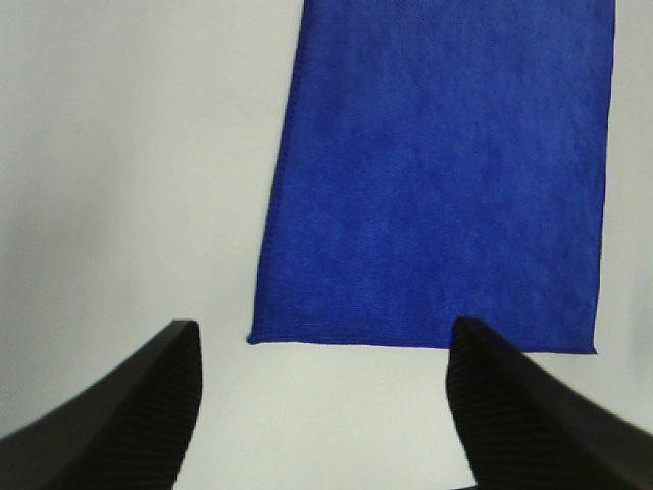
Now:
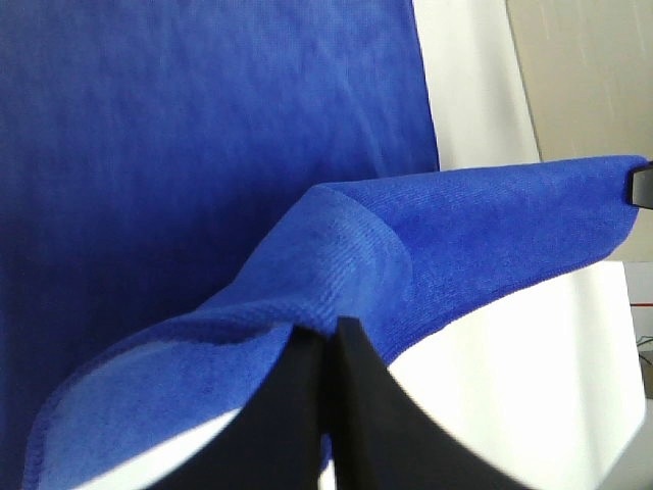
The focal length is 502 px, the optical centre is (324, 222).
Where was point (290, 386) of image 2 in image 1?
on the gripper
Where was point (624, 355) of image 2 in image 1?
out of view
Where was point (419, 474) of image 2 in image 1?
on the gripper
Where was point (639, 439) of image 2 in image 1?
out of view
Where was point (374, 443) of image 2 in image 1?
on the gripper
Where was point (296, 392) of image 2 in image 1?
on the gripper
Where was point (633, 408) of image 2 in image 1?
out of view
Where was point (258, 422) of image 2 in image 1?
on the gripper
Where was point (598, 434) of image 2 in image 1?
out of view
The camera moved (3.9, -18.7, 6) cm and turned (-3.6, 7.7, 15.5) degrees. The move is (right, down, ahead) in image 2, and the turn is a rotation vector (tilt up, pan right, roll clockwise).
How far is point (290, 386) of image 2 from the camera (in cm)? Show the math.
In image 1: it moves with the camera, so can't triangulate
Depth ~ 8.6 cm
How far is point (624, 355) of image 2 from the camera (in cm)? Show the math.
In image 1: out of view, so can't triangulate
Depth ~ 60.9 cm
